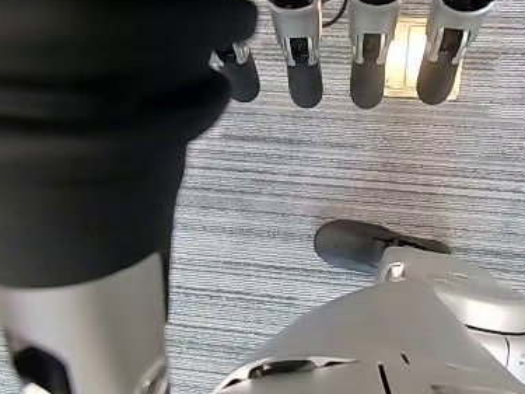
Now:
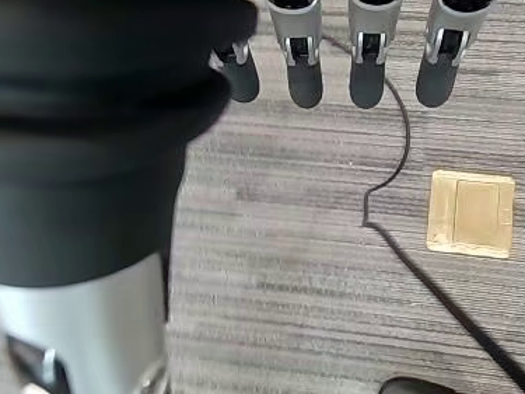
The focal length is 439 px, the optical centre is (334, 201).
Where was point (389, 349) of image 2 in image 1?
[344, 189]
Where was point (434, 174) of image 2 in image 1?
hidden
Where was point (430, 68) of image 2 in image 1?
on the gripper
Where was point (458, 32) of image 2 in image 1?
on the gripper
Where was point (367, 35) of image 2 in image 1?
on the gripper
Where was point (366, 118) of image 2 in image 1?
out of view
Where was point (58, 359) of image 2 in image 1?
on the gripper
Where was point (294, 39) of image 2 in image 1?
on the gripper
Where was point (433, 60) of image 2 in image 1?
on the gripper
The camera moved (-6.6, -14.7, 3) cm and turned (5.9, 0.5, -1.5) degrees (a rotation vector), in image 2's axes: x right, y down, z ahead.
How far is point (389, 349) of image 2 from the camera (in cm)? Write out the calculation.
Same point in image 1: (344, 189)
Lens distortion: small
With the camera's turn undone = (344, 189) rotated by (-5.9, -0.5, 1.5) degrees = (340, 234)
Parallax in y = 234 − 349 = -115 px
Pixels from centre = 234 − 201 = 33 px
Depth = (focal length × move down − pixels from centre × move ahead) ÷ parallax = (439 × (-14.7) − 33 × 3) ÷ (-115) = (-6453.3 − 99) ÷ (-115) = -6552.3 ÷ (-115) = 57.0 cm
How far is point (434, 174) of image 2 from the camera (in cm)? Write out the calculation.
Same point in image 1: hidden, so can't triangulate
Estimated depth ≈ 60.6 cm
